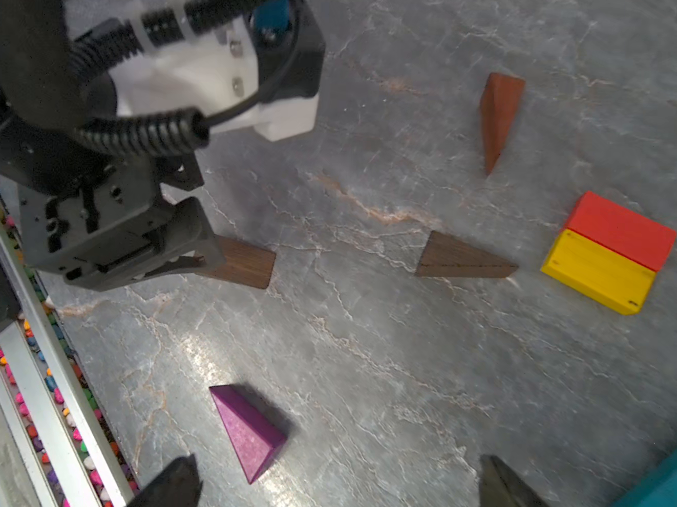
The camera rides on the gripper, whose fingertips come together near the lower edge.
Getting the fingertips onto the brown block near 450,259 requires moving 78 mm to the right, 2 mm up and 149 mm forward.
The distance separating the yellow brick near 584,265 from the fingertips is 223 mm.
